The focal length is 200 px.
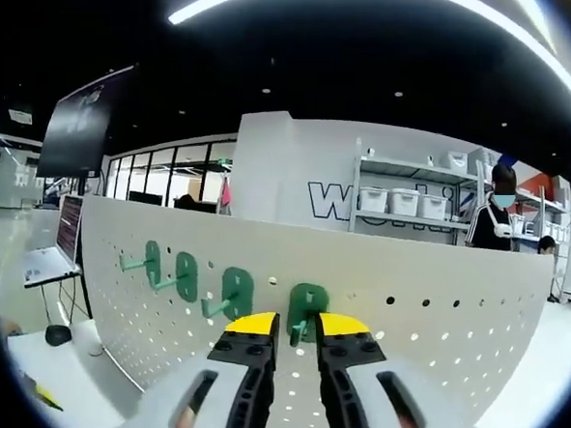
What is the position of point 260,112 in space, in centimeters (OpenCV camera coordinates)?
(-39.3, -154.6, 283.4)

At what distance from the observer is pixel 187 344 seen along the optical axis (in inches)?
6.12

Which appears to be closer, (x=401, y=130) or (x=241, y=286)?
(x=241, y=286)

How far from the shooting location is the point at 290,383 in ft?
0.406

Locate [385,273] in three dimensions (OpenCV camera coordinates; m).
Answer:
(0.060, 0.036, 0.110)

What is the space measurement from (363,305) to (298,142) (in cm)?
281.1

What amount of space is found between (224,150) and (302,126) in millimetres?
1621

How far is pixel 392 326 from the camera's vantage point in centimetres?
10.5

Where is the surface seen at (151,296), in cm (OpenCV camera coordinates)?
(-14.5, 8.7, 17.2)

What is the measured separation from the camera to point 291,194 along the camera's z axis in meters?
2.690

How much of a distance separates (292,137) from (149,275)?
282.9 cm

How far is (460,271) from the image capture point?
93mm

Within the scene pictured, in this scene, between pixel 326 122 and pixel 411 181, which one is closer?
pixel 411 181

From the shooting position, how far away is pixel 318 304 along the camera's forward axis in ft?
0.392

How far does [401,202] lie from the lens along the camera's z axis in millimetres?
1786

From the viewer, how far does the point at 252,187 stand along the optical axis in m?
2.702

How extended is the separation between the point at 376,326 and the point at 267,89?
2.886m

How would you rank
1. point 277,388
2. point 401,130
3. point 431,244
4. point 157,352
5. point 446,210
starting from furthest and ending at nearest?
point 401,130 → point 446,210 → point 157,352 → point 277,388 → point 431,244

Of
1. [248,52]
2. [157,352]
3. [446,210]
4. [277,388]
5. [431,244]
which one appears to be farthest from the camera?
[446,210]

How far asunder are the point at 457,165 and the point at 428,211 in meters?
0.698

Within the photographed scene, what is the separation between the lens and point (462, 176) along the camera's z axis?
63.70 inches

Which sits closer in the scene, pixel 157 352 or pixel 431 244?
pixel 431 244

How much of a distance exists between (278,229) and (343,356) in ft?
0.278
